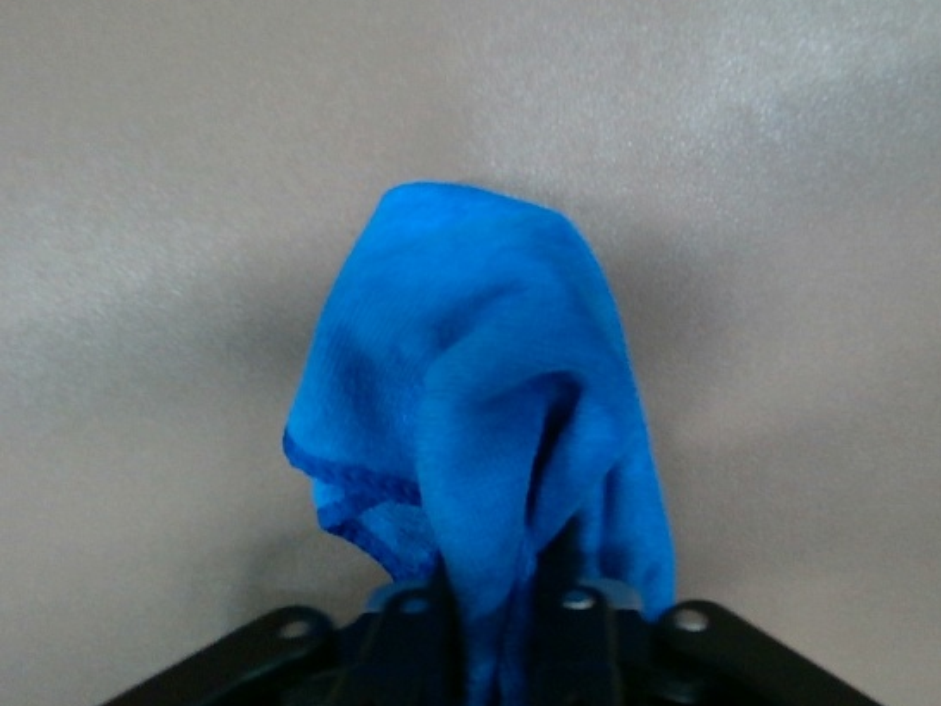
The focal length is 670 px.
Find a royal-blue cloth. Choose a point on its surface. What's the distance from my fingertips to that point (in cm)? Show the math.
Where the fingertips would meet: at (511, 550), depth ~ 16.4 cm
Royal-blue cloth: at (466, 421), depth ~ 12.3 cm
Ahead = object depth - fingertip depth = 12.3 - 16.4 = -4.1 cm
Right of the fingertips ~ -0.6 cm
Down from the fingertips ~ -3.9 cm
Total distance = sqrt(ahead**2 + right**2 + down**2) = sqrt((-4.1)**2 + (-0.6)**2 + (-3.9)**2) = 5.7 cm
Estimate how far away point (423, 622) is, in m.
0.111
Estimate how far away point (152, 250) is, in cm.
14.6
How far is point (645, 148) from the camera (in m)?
0.141
